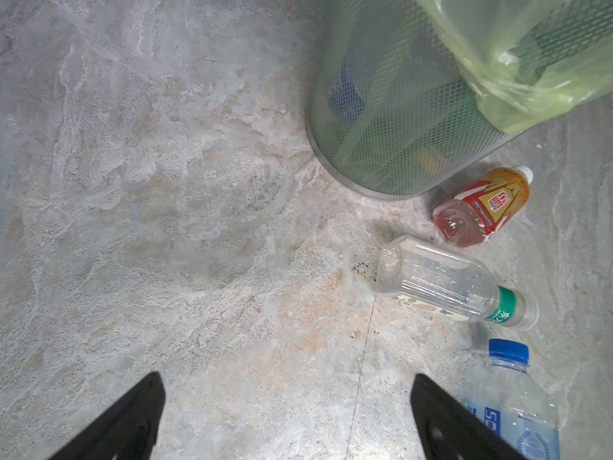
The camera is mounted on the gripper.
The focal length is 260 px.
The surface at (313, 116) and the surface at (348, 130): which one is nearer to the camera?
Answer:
the surface at (348, 130)
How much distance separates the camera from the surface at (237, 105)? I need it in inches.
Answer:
13.4 inches
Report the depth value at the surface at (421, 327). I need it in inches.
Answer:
12.0 inches
